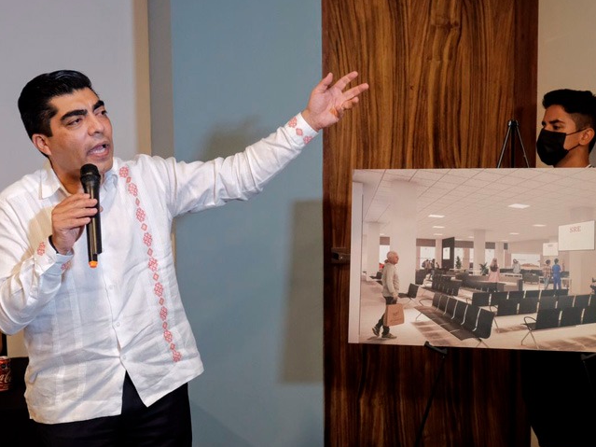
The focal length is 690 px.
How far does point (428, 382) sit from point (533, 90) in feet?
4.20

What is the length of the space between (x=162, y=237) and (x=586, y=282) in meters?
1.20

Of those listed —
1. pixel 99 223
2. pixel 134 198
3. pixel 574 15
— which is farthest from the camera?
pixel 574 15

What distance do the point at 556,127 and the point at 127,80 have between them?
6.42 feet

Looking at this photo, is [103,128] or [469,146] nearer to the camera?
[103,128]

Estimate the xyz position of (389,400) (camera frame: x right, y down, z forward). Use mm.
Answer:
(382, 740, 2841)

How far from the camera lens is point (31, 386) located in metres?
1.77

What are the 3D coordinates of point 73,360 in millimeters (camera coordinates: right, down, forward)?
(-562, 343, 1702)

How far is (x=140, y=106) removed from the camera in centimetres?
326

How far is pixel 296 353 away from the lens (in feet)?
9.02

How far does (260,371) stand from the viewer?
9.11 feet

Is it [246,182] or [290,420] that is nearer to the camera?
[246,182]

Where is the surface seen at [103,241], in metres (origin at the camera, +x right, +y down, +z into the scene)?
(-0.49, 0.04, 1.72)

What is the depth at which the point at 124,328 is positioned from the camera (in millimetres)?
1724

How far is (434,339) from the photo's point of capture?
2.11m

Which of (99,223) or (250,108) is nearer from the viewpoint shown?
(99,223)

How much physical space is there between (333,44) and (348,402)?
146 centimetres

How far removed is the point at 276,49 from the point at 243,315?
106 centimetres

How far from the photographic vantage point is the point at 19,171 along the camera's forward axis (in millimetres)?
3213

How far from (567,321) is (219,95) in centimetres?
155

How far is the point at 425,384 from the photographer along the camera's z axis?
2859mm

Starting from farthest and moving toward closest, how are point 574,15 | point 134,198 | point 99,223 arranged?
point 574,15, point 134,198, point 99,223

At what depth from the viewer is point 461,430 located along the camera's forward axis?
2.90 meters
